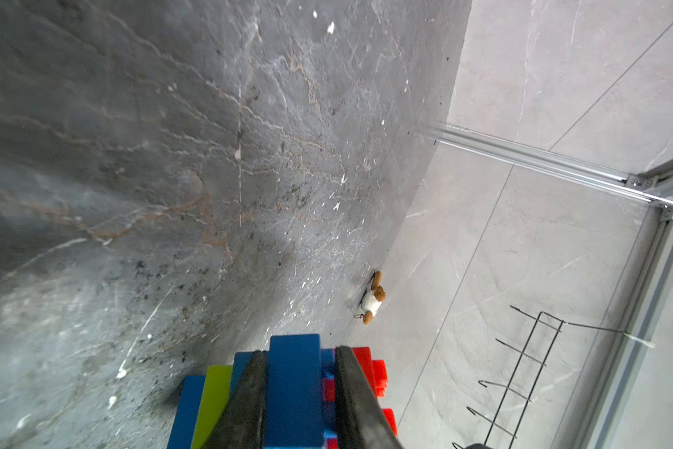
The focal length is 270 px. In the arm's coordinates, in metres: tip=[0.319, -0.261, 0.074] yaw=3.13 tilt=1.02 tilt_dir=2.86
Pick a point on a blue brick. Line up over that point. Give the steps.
Blue brick: at (294, 384)
Spot straight below the gripper: (301, 367)
Offset right in the picture ≈ -0.006 m
Offset up in the picture ≈ 0.003 m
Picture right, in the arm's axes = (cos(yaw), sin(yaw)) = (cos(3.13), sin(3.13)) = (-1.000, 0.012)
Picture up, in the arm's axes = (-sin(yaw), cos(yaw)) = (-0.012, -1.000)
Move = offset right × picture right + offset up × picture up = -0.006 × (-1.000, 0.012) + 0.003 × (-0.012, -1.000) = (0.006, -0.003) m
Goal = tip + move = (0.319, -0.261) + (0.006, -0.003) = (0.325, -0.264) m
Distance to move = √(0.006² + (-0.003)²) = 0.007 m
Lined up before moving (within 0.02 m)? 0.007 < 0.02, so yes
